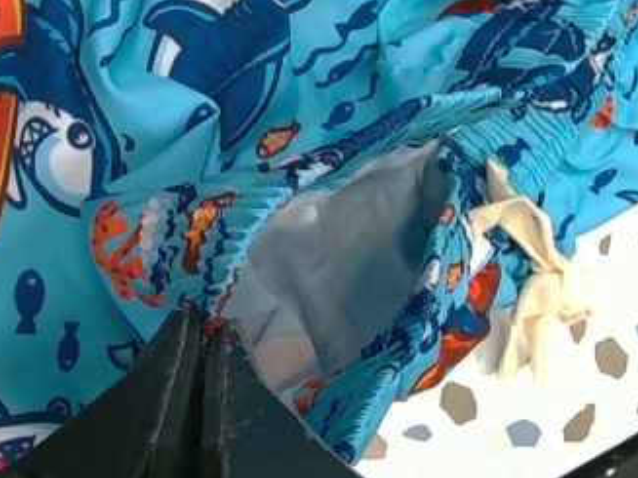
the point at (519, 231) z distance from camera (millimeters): 283
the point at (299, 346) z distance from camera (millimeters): 247
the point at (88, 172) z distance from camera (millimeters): 224
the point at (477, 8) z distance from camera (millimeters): 284
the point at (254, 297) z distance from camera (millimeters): 242
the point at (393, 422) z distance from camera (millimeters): 308
